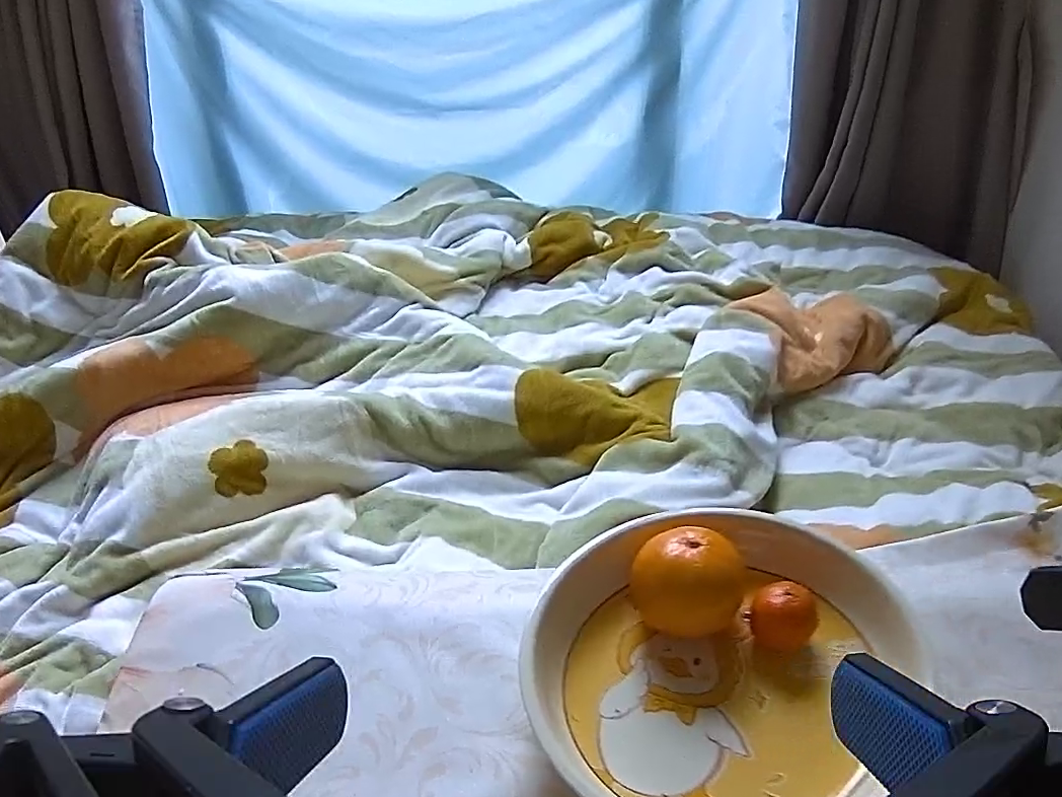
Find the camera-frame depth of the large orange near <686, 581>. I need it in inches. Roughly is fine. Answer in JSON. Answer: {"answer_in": 14}
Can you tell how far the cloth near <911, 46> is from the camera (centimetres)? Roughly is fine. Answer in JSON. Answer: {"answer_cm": 109}
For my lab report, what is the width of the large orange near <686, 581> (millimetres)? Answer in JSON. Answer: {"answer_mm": 55}
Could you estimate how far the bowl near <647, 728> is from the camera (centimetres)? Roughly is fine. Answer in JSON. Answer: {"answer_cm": 34}
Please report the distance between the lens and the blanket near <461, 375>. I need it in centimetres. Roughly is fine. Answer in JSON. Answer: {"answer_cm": 80}
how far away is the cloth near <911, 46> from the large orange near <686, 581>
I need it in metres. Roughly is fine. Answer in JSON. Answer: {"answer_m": 1.24}
